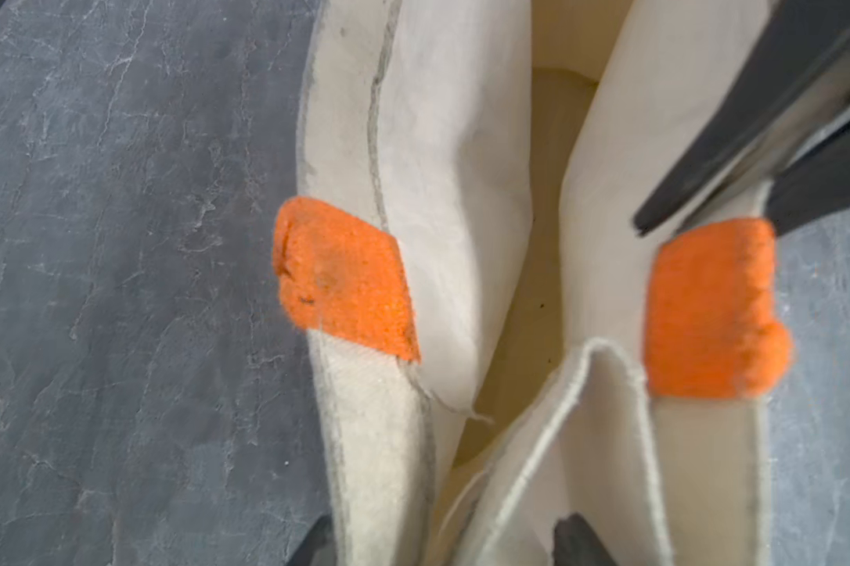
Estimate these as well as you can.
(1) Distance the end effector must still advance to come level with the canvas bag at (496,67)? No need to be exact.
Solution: 17 centimetres
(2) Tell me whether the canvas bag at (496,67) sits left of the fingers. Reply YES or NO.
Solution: NO
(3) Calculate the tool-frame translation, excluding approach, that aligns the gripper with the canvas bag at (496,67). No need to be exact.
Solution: right 2 centimetres and up 5 centimetres
